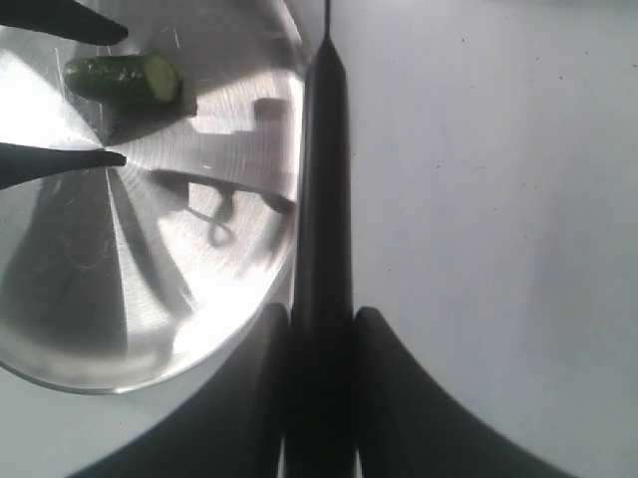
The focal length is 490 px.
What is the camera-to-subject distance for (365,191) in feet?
0.792

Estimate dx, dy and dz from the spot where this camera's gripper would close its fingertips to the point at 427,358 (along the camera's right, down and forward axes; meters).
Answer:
(0.049, 0.031, 0.109)

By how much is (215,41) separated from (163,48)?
3.0cm

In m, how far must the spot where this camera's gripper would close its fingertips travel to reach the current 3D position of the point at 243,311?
0.139

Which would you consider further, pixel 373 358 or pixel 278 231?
pixel 278 231

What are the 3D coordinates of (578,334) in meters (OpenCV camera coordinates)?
(0.111, 0.049, 0.212)

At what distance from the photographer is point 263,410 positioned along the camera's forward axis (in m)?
0.075

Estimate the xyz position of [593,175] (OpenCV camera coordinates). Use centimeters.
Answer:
(11.8, -1.9, 21.3)

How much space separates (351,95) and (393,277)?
3.64 inches

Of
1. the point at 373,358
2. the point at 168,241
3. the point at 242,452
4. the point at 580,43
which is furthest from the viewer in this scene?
the point at 168,241

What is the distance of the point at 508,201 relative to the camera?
222 millimetres

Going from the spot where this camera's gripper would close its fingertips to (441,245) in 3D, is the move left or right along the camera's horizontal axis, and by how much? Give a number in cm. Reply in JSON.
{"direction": "right", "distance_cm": 5.6}

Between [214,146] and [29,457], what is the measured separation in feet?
0.700

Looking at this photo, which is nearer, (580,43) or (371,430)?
(371,430)

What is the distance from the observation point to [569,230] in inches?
8.46

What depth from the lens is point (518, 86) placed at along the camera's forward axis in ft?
0.731

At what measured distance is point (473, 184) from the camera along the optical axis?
22.7cm

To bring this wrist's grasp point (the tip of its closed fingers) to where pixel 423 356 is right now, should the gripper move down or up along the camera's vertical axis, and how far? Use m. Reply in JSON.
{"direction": "down", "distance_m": 0.030}

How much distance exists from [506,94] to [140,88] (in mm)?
180

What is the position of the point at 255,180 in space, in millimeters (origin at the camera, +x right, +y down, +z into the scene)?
(-32, -20, 255)

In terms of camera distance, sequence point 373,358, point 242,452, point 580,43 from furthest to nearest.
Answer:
point 580,43 → point 373,358 → point 242,452

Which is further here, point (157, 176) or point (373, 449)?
point (157, 176)

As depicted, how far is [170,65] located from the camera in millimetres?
264

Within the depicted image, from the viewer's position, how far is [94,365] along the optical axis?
27.2 cm

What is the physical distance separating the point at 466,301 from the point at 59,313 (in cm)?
22.4

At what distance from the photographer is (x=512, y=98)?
0.223 metres

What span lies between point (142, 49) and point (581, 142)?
0.739 ft
